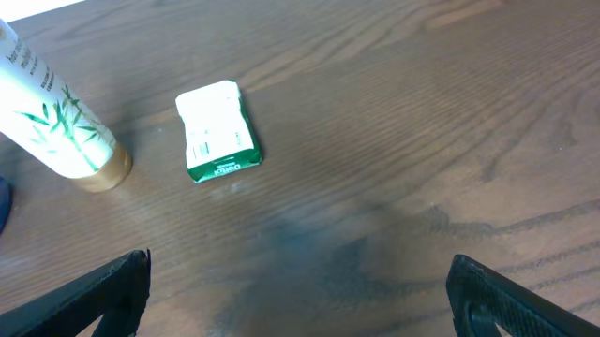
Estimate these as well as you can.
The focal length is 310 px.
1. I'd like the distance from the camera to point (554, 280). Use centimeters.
Roughly 18 centimeters from the viewpoint.
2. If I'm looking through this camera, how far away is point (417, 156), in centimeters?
Depth: 24 centimeters.
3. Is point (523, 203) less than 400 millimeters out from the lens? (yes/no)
Yes
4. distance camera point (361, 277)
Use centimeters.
Estimated at 19 centimeters.
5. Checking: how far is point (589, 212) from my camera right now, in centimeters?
Depth: 20 centimeters.
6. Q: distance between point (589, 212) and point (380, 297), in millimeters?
Around 151 millimeters.
